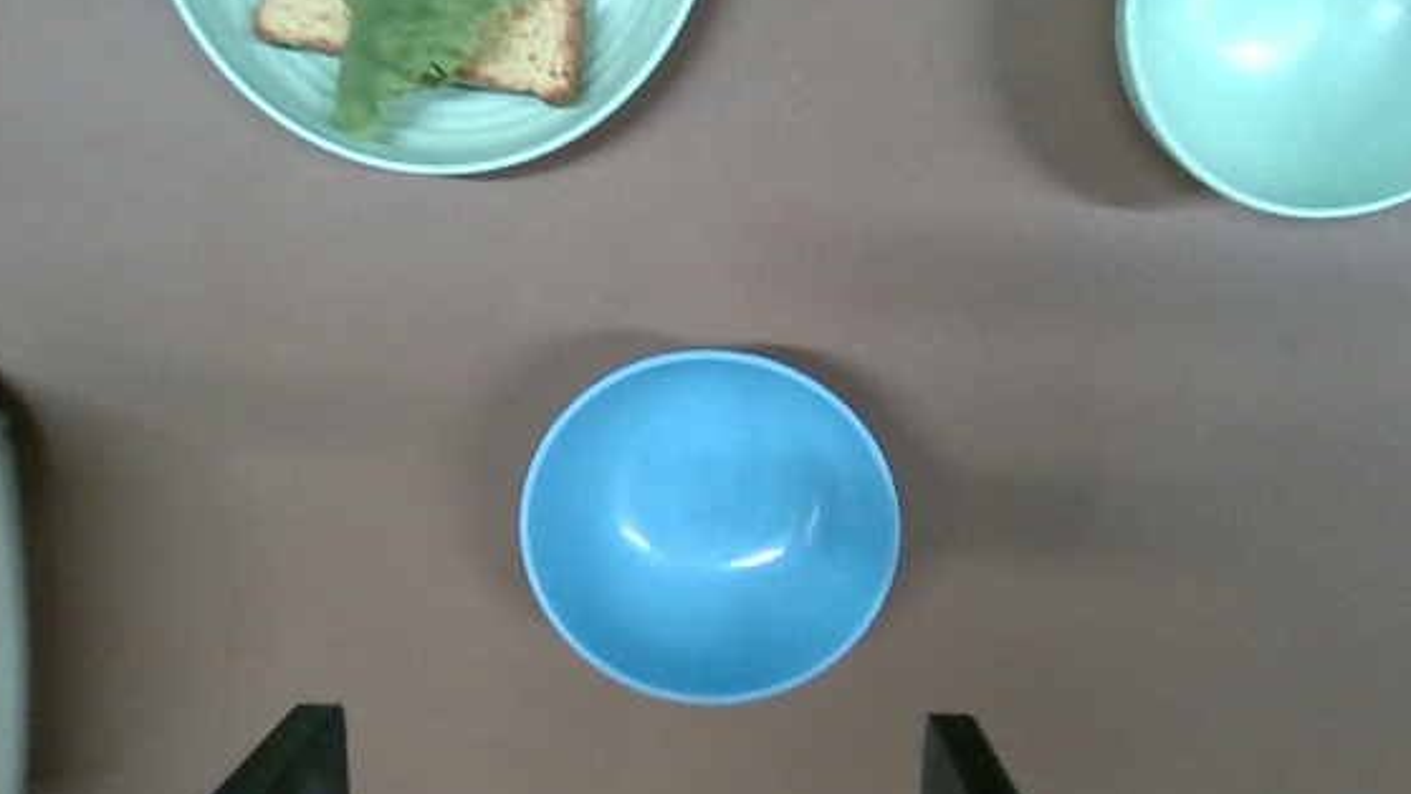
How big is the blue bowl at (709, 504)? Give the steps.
Physical size ≈ 13.6 cm
Edges: (522, 525), (898, 525)
Size in the image = 898 - 522 = 376 px
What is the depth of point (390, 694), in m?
0.433
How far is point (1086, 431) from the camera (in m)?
0.389
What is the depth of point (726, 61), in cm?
36.2
